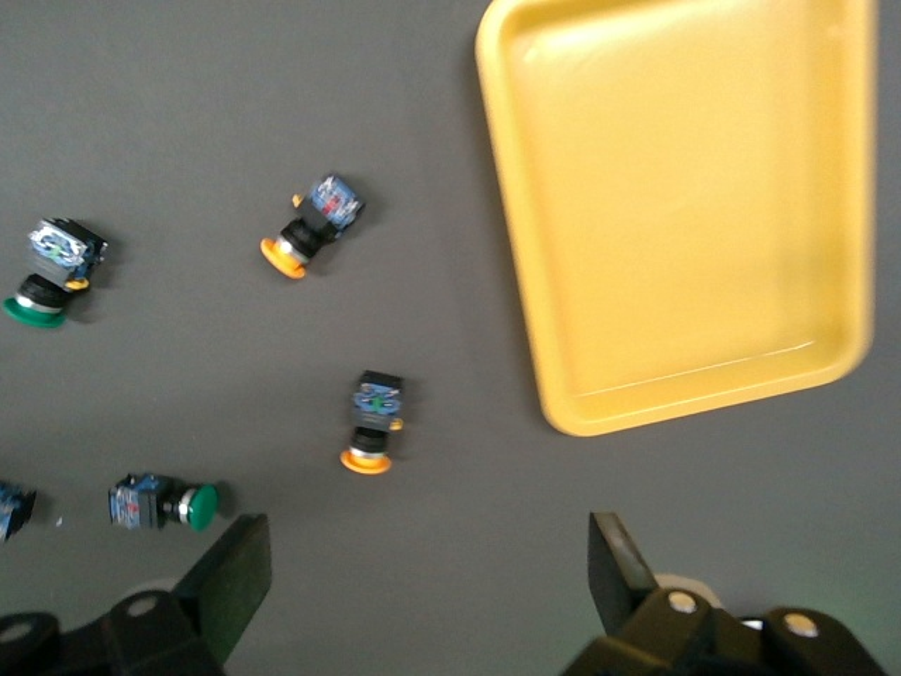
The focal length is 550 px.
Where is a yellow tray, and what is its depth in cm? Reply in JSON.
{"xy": [683, 148], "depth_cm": 41.0}
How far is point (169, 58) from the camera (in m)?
0.382
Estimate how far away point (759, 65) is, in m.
0.395
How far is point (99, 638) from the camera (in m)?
0.102
